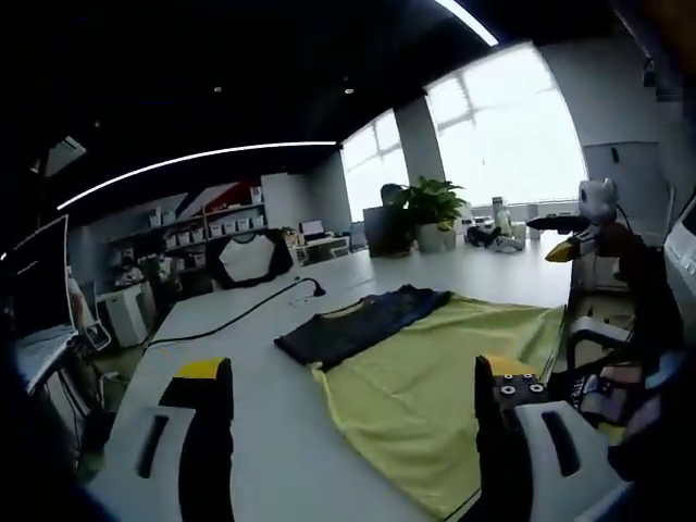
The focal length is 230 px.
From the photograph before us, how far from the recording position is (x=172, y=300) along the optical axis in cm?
310.4

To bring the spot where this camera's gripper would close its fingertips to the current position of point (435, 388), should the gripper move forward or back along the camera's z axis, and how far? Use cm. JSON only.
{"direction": "forward", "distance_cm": 8.4}

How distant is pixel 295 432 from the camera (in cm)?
17.6

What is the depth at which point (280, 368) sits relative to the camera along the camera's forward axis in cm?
30.2

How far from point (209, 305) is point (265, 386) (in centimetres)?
63.6

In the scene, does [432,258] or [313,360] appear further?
[432,258]

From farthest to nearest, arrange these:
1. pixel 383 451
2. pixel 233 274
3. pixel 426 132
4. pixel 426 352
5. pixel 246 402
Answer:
pixel 426 132, pixel 233 274, pixel 426 352, pixel 246 402, pixel 383 451

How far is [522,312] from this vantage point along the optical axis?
11.49 inches

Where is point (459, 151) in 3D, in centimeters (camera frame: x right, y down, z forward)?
(124.6, -129.5, 234.5)

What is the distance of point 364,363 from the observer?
286mm

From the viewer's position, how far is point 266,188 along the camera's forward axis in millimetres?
4995

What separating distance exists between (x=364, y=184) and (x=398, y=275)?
3.631m

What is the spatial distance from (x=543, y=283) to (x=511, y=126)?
2.277 metres

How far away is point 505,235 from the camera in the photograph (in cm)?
86.2

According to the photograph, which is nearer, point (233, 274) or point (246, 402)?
point (246, 402)

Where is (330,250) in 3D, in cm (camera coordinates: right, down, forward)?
(-39.8, -11.9, 339.3)

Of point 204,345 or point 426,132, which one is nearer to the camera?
point 204,345

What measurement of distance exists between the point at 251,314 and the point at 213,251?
0.698m

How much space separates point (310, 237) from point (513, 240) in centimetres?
307.8

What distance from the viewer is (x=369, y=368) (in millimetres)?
276

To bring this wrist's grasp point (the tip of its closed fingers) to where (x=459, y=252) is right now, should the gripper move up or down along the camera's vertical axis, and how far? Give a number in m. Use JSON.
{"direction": "up", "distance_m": 0.075}

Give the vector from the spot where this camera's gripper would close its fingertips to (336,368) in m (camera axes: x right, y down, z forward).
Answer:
(-0.025, 0.099, 0.161)

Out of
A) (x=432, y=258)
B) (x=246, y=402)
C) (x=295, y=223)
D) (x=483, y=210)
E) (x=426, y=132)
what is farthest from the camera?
(x=295, y=223)

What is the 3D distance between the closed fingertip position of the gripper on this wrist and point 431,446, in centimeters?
12.5

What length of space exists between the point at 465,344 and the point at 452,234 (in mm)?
817

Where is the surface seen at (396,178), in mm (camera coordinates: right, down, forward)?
(621, -1247, 3381)

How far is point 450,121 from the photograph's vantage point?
2.284 meters
